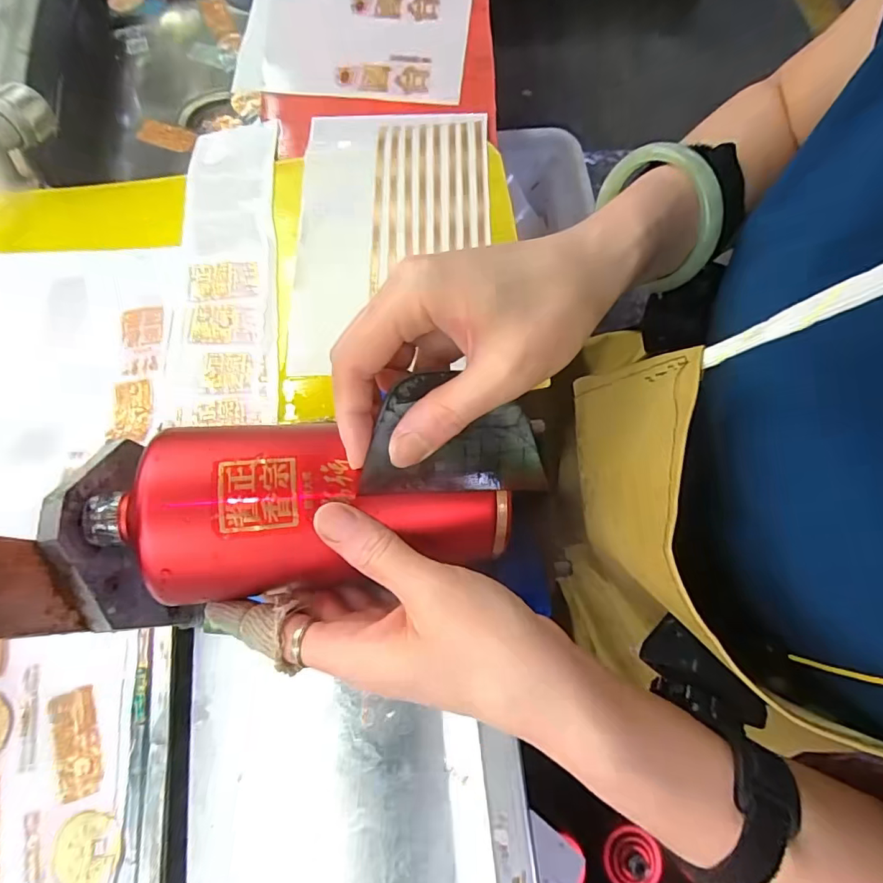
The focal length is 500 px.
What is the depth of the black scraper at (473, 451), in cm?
23.2
